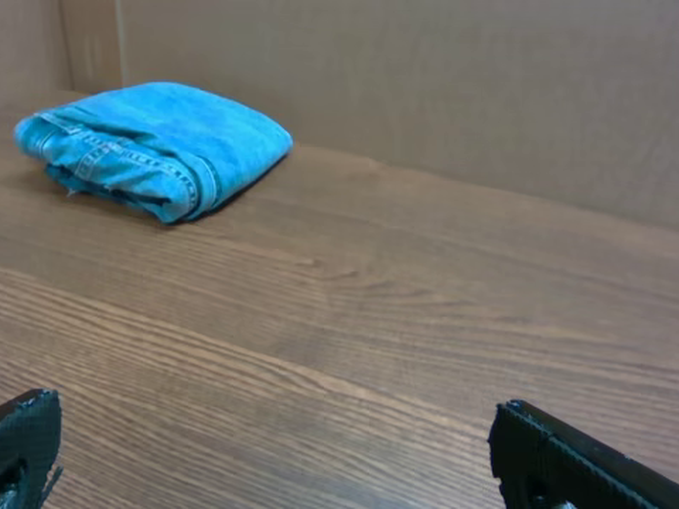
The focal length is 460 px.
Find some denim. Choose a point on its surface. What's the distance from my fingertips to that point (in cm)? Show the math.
Where the fingertips would meet: pixel (276, 418), depth: about 9.5 cm
Denim: pixel (154, 146), depth: about 42.7 cm
Forward = object depth - fingertip depth = 42.7 - 9.5 = 33.2 cm
Right of the fingertips: about -11.6 cm
Down from the fingertips: about -13.5 cm
Total distance = sqrt(forward^2 + right^2 + down^2) = sqrt(33.2^2 + (-11.6)^2 + (-13.5)^2) = 37.7 cm
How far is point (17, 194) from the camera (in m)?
0.45
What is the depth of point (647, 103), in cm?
49.1
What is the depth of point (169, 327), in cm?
32.8
